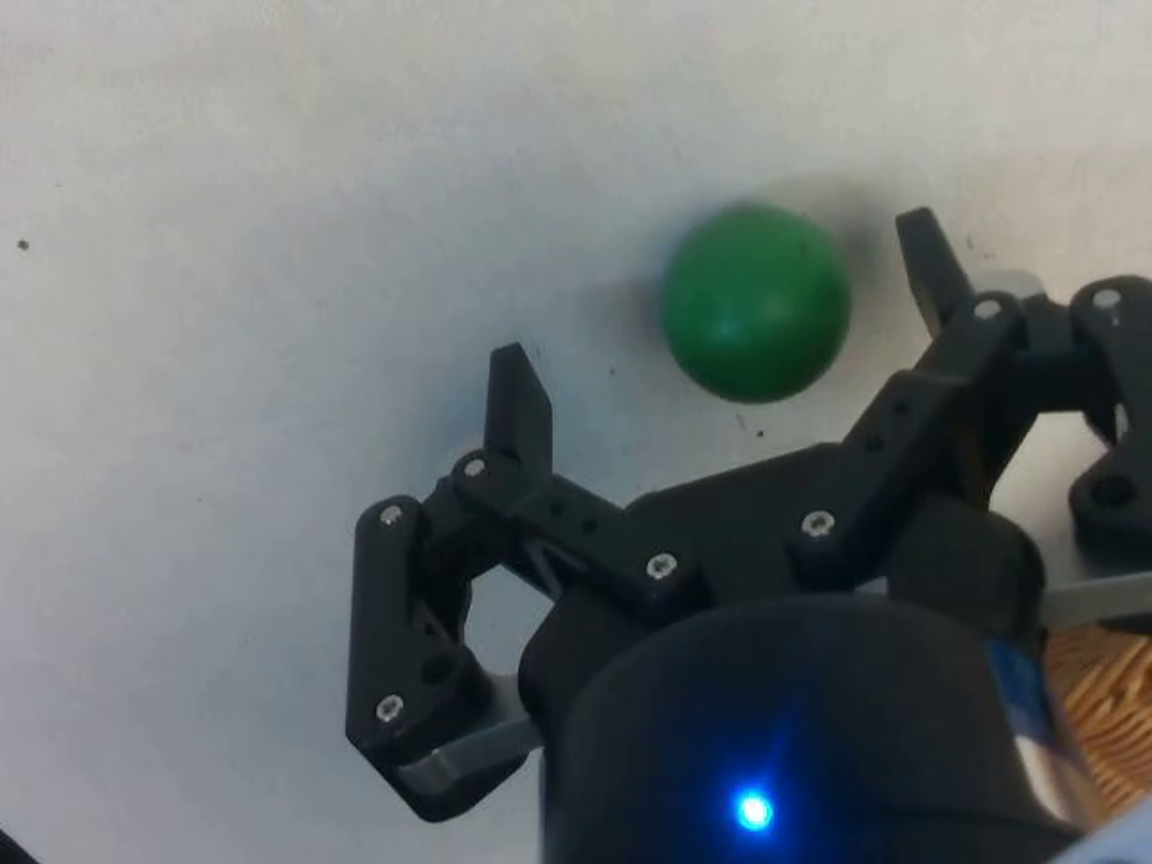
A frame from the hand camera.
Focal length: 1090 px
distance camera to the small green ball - 22.5cm.
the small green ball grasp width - 3.9cm.
